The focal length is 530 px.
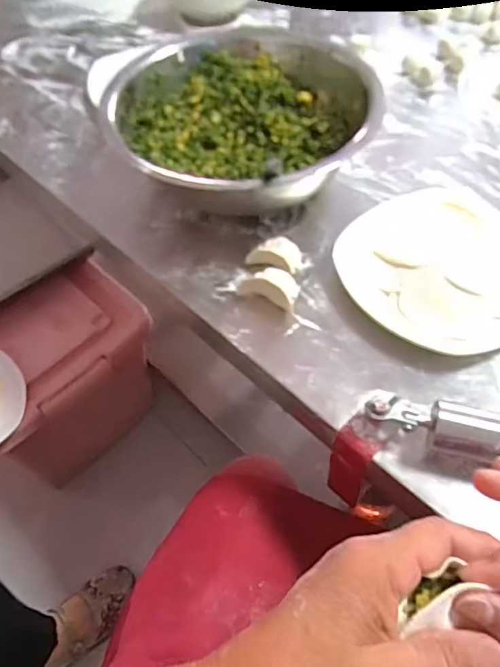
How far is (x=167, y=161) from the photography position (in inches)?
20.69

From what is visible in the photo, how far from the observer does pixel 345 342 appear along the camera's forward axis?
45.5 cm

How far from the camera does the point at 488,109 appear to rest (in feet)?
2.10

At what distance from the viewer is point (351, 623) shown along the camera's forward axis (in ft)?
0.66

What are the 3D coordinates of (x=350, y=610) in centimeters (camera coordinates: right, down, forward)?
(3.9, 10.7, 20.4)

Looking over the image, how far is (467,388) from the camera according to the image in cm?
42.3

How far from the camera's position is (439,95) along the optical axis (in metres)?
0.66

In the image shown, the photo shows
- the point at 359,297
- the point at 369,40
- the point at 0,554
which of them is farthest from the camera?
the point at 0,554

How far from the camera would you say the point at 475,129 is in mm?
617

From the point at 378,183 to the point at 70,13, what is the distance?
1.881 ft

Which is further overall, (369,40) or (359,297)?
(369,40)

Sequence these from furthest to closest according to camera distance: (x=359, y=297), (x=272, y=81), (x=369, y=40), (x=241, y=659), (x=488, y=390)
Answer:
1. (x=369, y=40)
2. (x=272, y=81)
3. (x=359, y=297)
4. (x=488, y=390)
5. (x=241, y=659)

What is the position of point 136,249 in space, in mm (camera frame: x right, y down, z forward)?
(-112, -83, 523)

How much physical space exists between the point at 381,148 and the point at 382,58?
7.24 inches

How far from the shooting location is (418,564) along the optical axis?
0.22 metres

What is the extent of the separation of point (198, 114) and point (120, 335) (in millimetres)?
382

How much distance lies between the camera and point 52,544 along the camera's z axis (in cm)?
104.8

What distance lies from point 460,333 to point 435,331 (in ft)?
0.07

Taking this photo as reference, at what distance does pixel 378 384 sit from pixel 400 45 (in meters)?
0.52

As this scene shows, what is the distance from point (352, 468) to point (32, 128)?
1.782 feet

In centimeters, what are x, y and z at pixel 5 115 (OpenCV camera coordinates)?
(-30.3, -27.0, 65.6)

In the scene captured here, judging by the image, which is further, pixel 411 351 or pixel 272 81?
pixel 272 81

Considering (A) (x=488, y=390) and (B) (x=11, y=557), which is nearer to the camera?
(A) (x=488, y=390)
